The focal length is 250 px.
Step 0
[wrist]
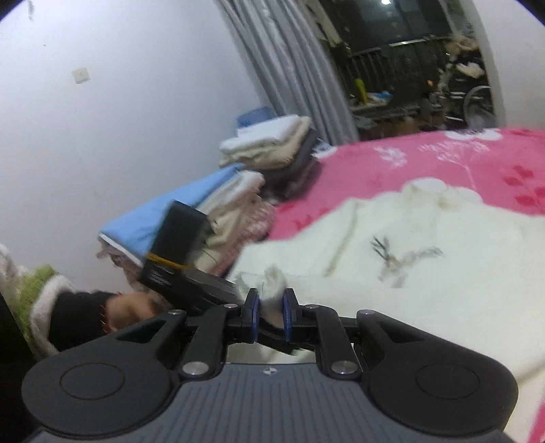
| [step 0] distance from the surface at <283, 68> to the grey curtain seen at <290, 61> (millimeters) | 75 |
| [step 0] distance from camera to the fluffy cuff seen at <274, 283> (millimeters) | 135 |
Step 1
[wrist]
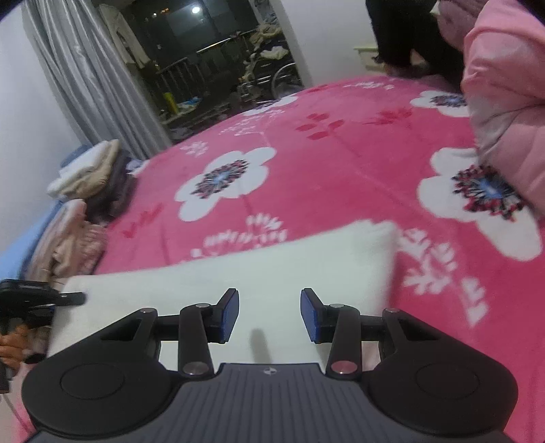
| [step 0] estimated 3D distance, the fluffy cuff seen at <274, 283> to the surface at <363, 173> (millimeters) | 575 |
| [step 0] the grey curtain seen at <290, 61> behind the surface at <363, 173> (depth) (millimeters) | 807 |
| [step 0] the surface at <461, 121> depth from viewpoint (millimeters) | 1479 |
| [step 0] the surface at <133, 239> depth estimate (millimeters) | 387 |
